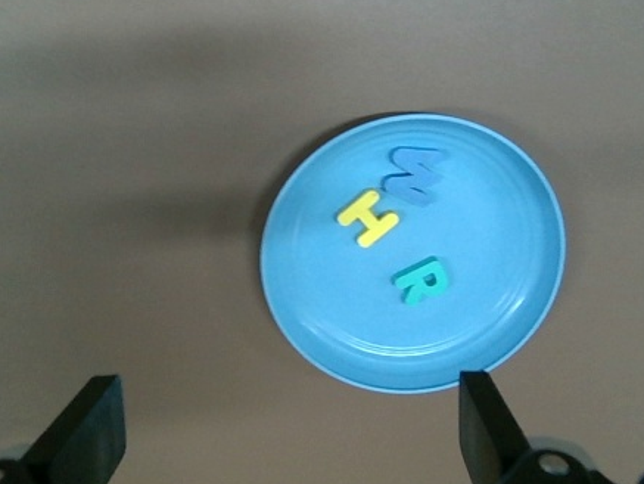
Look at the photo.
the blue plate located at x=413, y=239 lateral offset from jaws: right: 0.069 metres
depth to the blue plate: 0.387 metres
